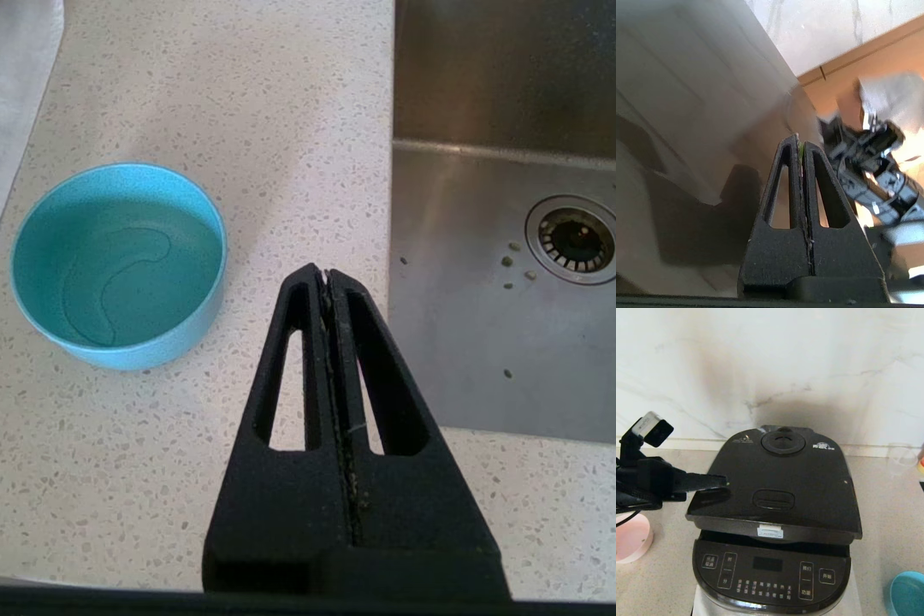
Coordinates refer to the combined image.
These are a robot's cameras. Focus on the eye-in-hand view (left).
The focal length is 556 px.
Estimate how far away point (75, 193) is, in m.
0.304
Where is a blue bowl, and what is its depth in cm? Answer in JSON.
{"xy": [119, 262], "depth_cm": 33.9}
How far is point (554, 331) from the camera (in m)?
0.593
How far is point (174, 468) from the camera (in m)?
0.298
